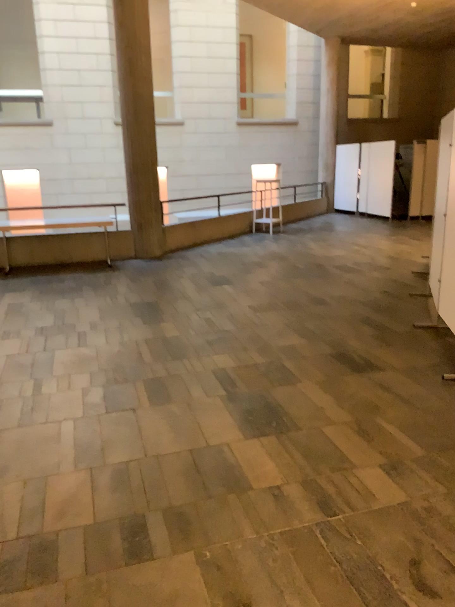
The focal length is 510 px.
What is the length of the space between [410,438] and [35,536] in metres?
1.98

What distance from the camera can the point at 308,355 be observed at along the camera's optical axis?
13.3 ft

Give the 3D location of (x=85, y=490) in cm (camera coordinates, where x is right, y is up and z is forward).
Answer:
(-69, -94, 246)

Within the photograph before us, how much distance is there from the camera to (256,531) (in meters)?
2.16

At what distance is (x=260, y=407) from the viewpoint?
3256 mm

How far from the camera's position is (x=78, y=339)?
4551 millimetres

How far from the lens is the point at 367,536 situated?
212 cm

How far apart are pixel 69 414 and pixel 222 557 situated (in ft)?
5.18

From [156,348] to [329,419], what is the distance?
1752 millimetres

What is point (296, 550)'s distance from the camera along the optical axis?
80.7 inches

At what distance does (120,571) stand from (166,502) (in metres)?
0.43

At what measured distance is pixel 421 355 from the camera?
13.2 feet

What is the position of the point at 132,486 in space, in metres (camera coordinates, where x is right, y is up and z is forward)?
(-0.46, -0.93, 2.49)

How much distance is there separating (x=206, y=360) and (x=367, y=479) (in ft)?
5.91

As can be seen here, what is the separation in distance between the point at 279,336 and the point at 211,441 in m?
1.76

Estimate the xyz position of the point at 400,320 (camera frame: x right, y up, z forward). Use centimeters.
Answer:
(166, -22, 484)

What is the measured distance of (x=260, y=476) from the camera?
255cm

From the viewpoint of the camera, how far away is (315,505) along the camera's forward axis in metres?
2.32
